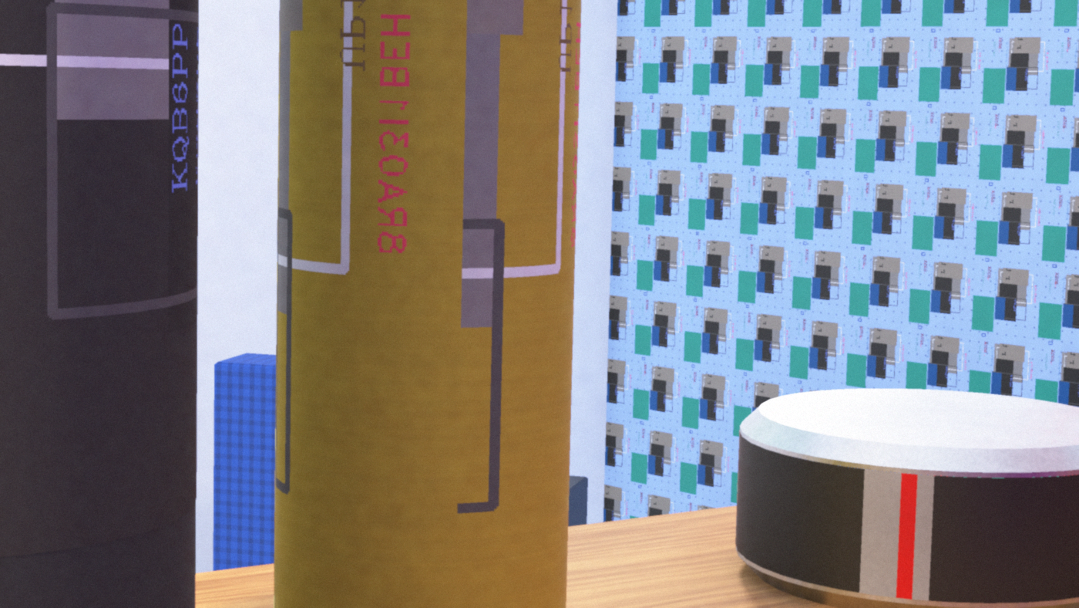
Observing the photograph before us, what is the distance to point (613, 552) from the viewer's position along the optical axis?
0.453 m

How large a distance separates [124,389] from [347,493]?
7.0cm

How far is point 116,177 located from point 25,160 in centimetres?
1.4

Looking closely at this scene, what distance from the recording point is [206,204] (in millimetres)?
4093

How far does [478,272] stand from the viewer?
337mm

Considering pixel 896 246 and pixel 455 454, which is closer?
pixel 455 454

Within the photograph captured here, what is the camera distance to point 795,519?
411 millimetres

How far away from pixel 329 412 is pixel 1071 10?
3.913 meters

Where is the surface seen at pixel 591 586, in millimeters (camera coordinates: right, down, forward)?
(11, 59, 422)

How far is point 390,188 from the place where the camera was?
334 mm

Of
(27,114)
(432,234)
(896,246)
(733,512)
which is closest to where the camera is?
(27,114)

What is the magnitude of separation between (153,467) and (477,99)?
8.6 cm

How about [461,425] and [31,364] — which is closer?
[31,364]

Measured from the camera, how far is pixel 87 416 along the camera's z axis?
275mm

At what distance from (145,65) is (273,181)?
396.8cm

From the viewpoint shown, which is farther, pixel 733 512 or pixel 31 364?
pixel 733 512

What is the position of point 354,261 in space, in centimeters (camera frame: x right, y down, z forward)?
(-3.1, -0.7, 33.7)

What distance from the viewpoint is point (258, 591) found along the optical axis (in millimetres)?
412

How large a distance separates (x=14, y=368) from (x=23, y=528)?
0.86 inches

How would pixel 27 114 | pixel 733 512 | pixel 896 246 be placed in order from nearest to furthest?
pixel 27 114 < pixel 733 512 < pixel 896 246

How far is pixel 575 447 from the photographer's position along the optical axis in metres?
4.946

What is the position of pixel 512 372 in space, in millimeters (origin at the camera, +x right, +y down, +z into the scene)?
(-5, 12, 343)

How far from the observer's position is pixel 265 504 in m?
3.148
